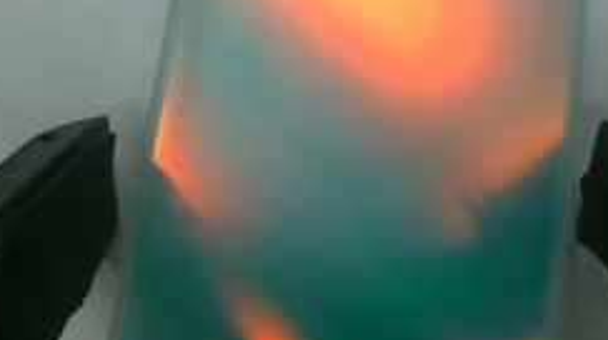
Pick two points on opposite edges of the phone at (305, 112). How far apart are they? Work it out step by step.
Real size ≈ 8.0 cm
Opposite edges: (154, 101), (568, 132)
Size in pixels = √((568 - 154)² + (132 - 101)²) = 415 px
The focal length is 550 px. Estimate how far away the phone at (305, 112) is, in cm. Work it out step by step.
Distance from the camera = focal length · real size / size in pixels = 550 · 8.0 / 415 = 10.6 cm
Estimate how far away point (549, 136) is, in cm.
10.4
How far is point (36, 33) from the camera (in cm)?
10.6
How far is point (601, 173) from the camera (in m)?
0.082
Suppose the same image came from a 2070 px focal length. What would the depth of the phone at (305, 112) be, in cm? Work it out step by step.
Distance from the camera = focal length · real size / size in pixels = 2070 · 8.0 / 415 = 39.9 cm
